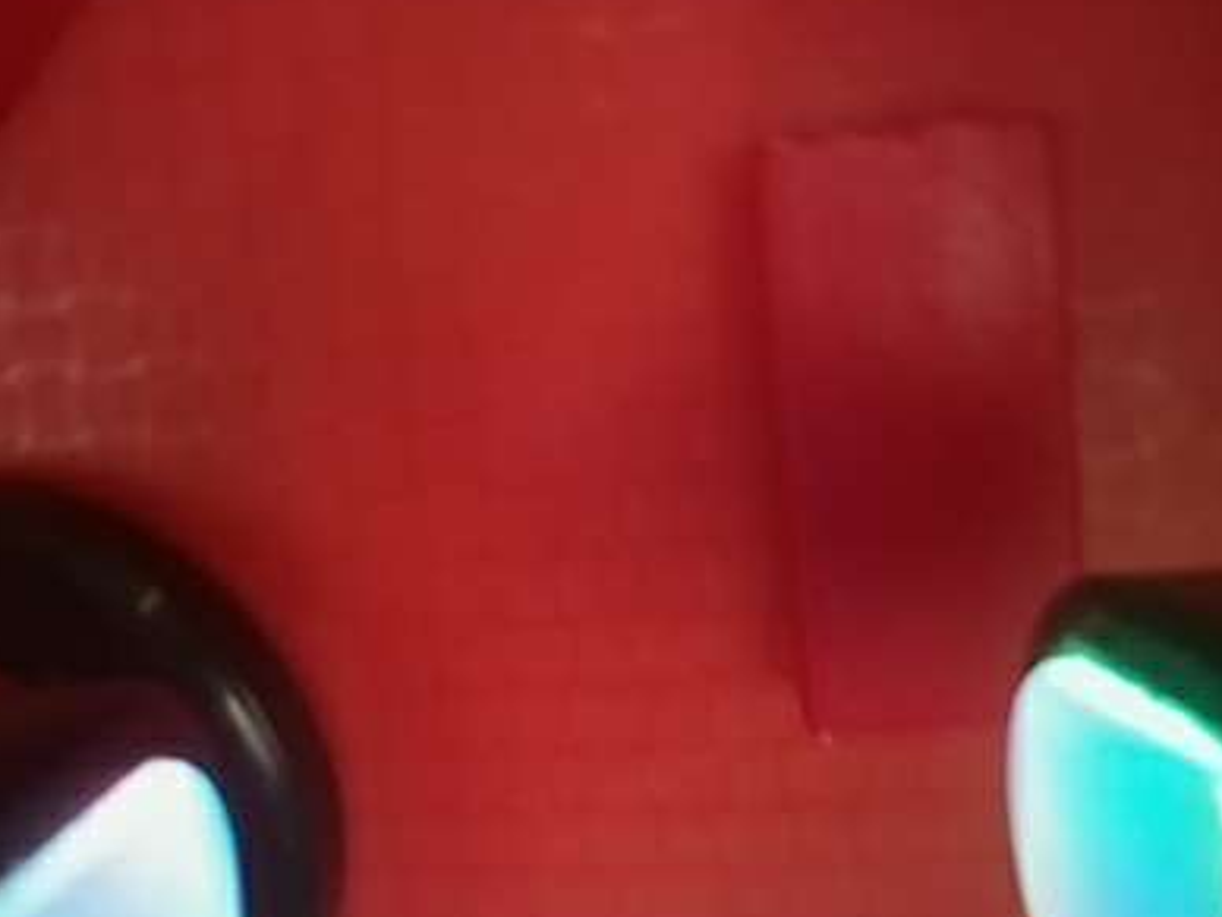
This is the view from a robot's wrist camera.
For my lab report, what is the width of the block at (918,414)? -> Roughly 2.9 cm
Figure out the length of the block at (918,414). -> Roughly 6.0 cm
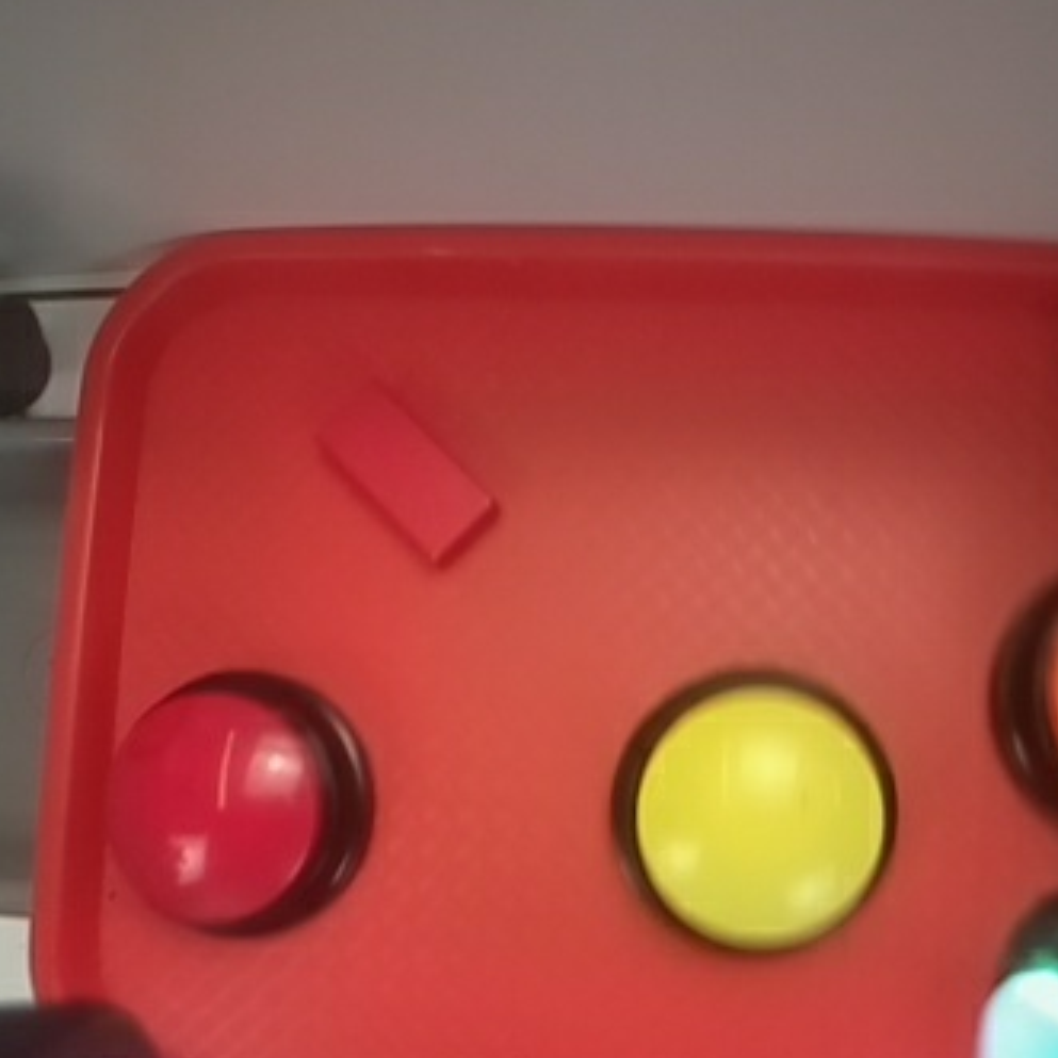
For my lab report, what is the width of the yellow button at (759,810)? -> Roughly 8.1 cm
